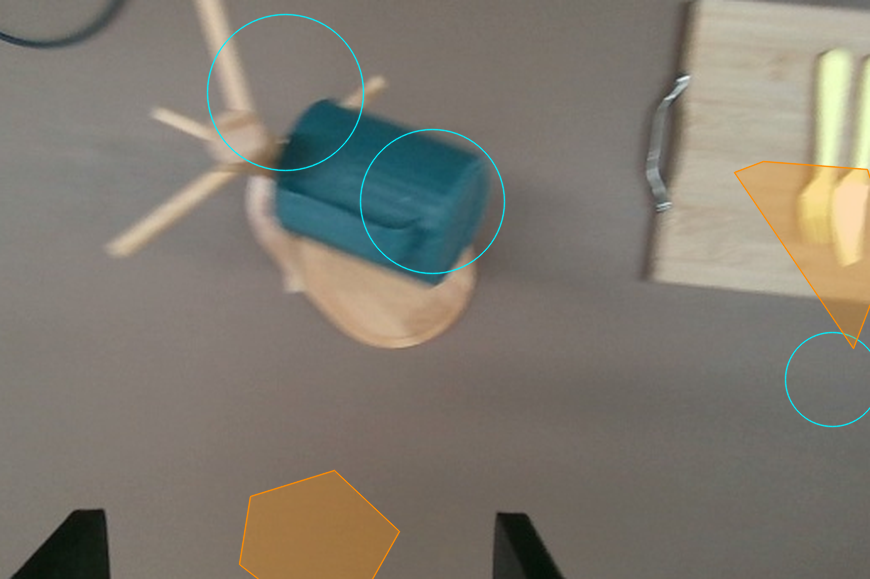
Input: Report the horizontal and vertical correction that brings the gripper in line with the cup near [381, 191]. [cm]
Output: right 2.9 cm; up 10.4 cm
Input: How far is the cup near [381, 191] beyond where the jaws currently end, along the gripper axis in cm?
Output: 17.0 cm
